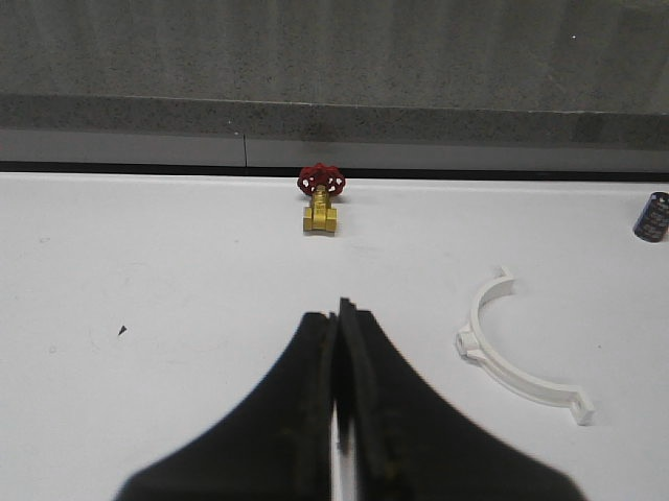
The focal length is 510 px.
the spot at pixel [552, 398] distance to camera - 0.387 meters
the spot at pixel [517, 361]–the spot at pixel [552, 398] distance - 0.041 meters
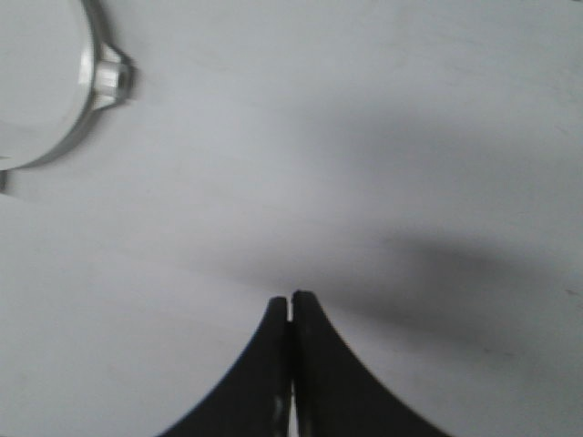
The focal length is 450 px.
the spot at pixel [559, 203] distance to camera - 0.245 meters
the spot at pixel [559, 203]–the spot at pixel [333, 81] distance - 0.139 meters
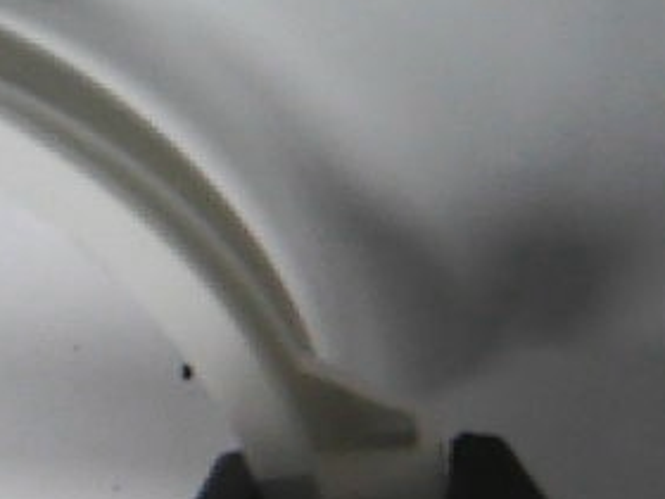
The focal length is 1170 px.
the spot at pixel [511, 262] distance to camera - 0.138 meters
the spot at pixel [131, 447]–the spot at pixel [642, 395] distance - 0.064 meters
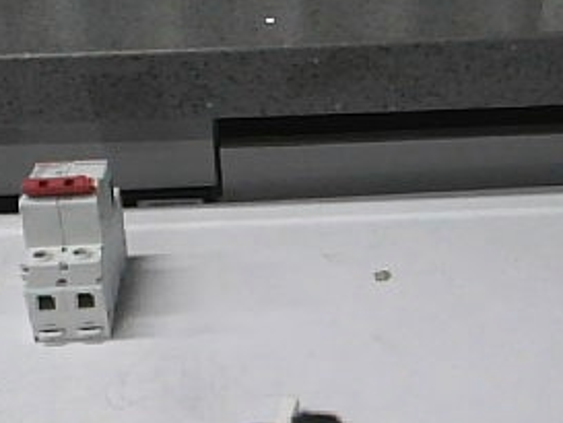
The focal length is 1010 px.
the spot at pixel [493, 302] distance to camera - 0.483 meters
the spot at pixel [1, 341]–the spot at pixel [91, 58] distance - 0.158 meters
